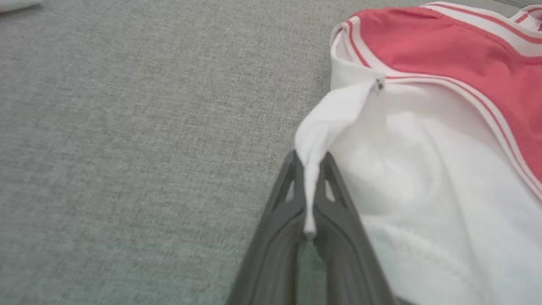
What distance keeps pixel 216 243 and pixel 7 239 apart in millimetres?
58

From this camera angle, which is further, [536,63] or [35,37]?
[536,63]

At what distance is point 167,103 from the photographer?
135 millimetres

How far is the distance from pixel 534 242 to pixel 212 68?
5.62 inches

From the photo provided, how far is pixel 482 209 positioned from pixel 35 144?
15.5 cm

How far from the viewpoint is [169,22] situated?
0.553 feet

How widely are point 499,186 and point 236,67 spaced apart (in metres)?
0.12

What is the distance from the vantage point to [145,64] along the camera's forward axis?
0.483 feet

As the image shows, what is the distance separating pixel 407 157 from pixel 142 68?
0.12 m

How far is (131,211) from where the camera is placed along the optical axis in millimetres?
108

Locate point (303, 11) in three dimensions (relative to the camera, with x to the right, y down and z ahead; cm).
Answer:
(2.0, -8.7, 19.6)

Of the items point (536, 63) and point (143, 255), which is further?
point (536, 63)

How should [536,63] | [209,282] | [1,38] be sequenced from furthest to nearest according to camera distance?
[536,63], [1,38], [209,282]

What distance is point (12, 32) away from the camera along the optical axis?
0.493 feet

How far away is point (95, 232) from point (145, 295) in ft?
0.08

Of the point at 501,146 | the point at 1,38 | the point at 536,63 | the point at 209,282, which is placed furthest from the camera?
the point at 536,63

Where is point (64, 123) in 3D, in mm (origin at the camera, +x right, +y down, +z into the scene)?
(-73, -11, 124)

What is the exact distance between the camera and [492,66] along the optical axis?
6.19 inches

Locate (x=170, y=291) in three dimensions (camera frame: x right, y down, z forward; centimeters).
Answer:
(-2.8, 3.8, 9.6)

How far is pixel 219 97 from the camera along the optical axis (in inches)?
5.51

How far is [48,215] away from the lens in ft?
0.34

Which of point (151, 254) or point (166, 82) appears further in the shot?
point (166, 82)

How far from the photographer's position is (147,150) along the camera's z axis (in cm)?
12.1
